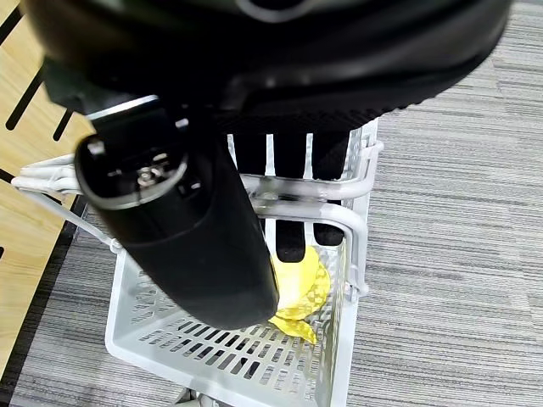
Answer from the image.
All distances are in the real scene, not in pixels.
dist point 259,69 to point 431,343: 668 millimetres
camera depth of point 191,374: 274 millimetres
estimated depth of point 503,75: 844 millimetres
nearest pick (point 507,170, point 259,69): Point 259,69
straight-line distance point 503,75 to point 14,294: 1470 millimetres
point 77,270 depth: 645 millimetres
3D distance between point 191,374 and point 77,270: 547 millimetres
